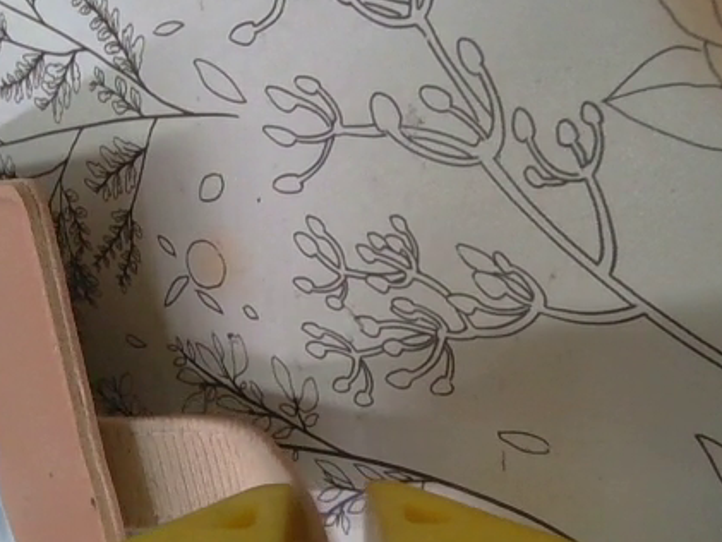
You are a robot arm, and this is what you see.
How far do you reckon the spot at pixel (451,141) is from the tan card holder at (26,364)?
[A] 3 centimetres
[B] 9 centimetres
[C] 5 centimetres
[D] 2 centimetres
[B] 9 centimetres
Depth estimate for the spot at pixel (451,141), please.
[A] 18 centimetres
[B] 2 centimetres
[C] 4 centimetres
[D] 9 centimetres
[D] 9 centimetres
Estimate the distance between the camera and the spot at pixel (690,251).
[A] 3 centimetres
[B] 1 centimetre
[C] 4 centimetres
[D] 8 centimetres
[D] 8 centimetres
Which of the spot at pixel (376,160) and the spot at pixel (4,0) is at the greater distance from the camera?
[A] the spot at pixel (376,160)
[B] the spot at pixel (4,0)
[B] the spot at pixel (4,0)
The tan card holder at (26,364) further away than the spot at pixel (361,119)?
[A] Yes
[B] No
[A] Yes
